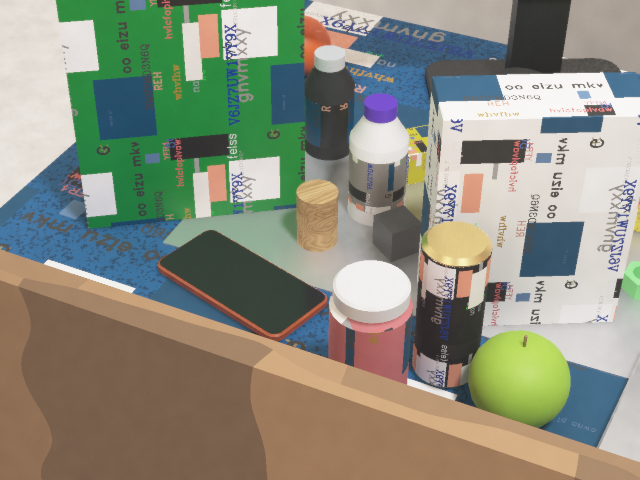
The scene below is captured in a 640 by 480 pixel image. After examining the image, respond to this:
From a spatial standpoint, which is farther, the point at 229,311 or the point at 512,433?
the point at 229,311

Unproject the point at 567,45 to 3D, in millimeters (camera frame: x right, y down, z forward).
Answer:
(323, -254, 1551)

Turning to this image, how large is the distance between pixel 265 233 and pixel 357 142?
0.402 ft

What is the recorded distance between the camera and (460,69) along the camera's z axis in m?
1.33

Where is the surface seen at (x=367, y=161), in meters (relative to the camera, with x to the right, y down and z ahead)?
(0.043, -0.071, 1.073)

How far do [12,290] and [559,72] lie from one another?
81.8 centimetres

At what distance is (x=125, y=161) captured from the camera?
42.15 inches

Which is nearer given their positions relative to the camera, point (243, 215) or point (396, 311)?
point (396, 311)

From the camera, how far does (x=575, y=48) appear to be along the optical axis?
154.9 cm

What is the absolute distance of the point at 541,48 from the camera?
1.25 meters

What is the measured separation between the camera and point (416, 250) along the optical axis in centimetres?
108.3

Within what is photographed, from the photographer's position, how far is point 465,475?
52.5 centimetres

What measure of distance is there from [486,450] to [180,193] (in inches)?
25.18

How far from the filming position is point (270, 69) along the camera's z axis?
1.04m

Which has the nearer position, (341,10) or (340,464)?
(340,464)

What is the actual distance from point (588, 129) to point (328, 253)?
29.0 centimetres

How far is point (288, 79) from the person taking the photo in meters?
1.05
